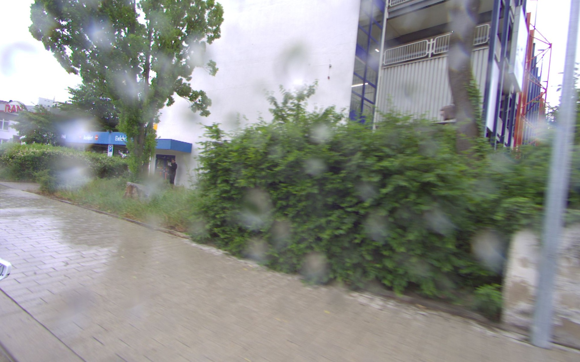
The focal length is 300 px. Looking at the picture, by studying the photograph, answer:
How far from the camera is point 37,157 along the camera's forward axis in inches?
510

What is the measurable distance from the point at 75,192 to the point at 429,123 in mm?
10557

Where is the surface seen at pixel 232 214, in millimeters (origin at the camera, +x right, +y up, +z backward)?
(-1076, -434, -5416)

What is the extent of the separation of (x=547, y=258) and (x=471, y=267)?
0.97 metres

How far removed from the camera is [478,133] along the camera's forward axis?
6005 mm

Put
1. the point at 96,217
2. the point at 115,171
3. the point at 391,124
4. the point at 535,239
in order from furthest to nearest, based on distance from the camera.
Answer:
1. the point at 115,171
2. the point at 96,217
3. the point at 391,124
4. the point at 535,239

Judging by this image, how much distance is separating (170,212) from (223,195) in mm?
2416

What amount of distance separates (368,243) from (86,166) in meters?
15.8

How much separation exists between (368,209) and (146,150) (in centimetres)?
1048

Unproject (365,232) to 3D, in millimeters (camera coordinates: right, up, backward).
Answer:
(1026, -573, -4106)

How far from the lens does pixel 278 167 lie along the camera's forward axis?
4820mm

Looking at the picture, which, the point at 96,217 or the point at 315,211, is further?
the point at 96,217

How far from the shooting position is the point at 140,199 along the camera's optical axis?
807 cm

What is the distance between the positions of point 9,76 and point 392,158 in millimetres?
8940

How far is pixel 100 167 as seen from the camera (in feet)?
50.8

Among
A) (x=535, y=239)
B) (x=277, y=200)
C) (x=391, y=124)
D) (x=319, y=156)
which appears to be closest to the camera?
(x=535, y=239)

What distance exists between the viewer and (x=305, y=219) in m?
4.65

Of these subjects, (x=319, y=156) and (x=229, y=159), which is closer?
(x=319, y=156)

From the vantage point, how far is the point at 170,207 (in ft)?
24.0

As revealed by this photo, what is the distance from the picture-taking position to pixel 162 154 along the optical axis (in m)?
20.1

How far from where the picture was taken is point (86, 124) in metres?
31.3

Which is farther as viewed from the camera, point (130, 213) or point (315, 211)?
point (130, 213)

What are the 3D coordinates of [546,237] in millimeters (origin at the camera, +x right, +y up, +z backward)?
(2719, -495, -3172)
